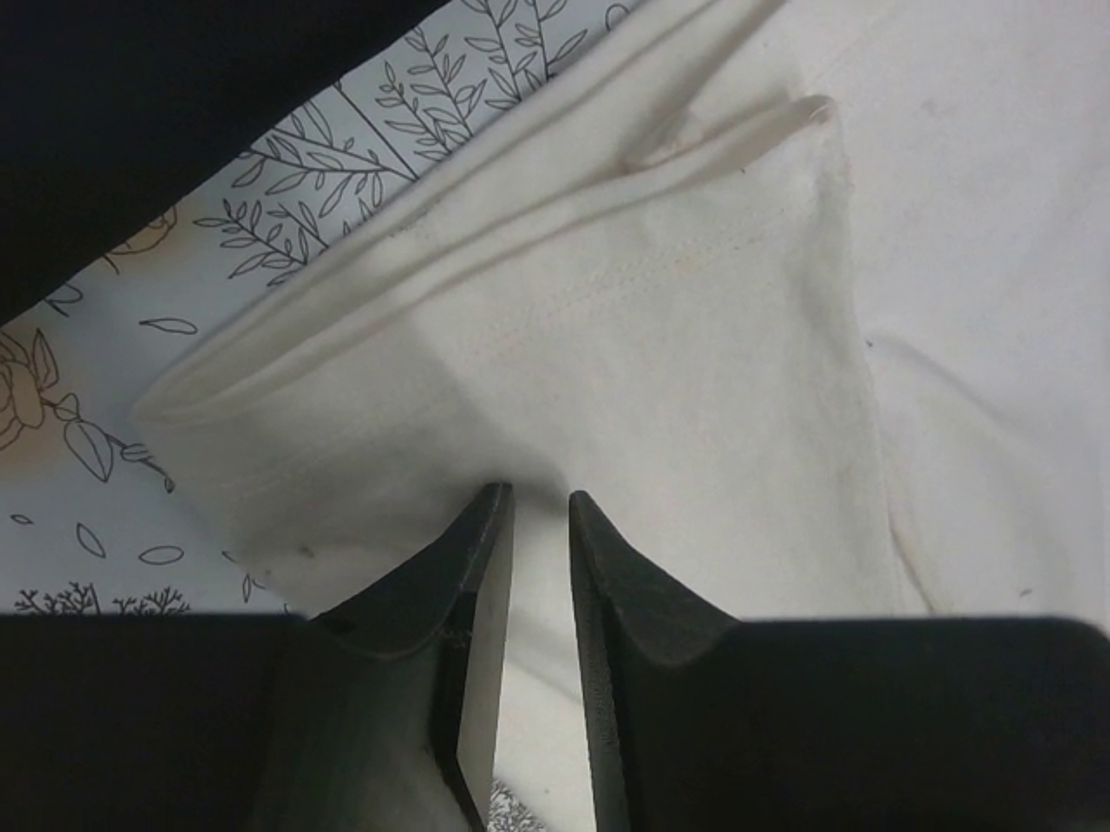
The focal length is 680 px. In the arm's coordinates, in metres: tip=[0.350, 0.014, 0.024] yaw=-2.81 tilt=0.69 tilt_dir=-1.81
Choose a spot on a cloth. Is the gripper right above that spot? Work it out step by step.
Cloth: at (607, 307)
Where the gripper would land: (525, 495)
Gap right in the image ≈ 0.019 m
Gap up in the image ≈ 0.042 m
Image right, in the arm's axes = (cos(yaw), sin(yaw)) = (cos(-2.81), sin(-2.81)) = (-0.946, -0.326)
Image up, in the arm's axes = (-sin(yaw), cos(yaw)) = (0.326, -0.946)
Move = gap right × image right + gap up × image up = 0.019 × (-0.946, -0.326) + 0.042 × (0.326, -0.946) = (-0.004, -0.046) m
New position = tip + move = (0.350, 0.014) + (-0.004, -0.046) = (0.346, -0.032) m
Distance to move = √((-0.004)² + (-0.046)²) = 0.046 m
Lined up (within 0.02 m)? 0.046 ≥ 0.02, so no
